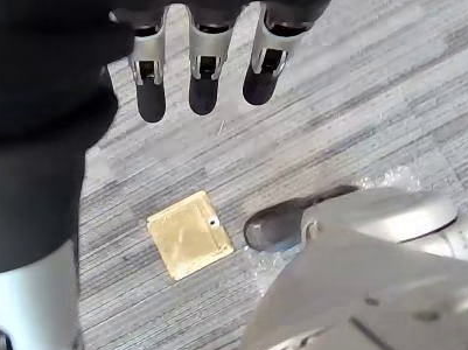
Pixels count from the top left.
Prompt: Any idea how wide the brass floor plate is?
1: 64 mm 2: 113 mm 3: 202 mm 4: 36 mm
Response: 2

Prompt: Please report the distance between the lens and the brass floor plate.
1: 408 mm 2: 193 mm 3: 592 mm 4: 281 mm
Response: 3

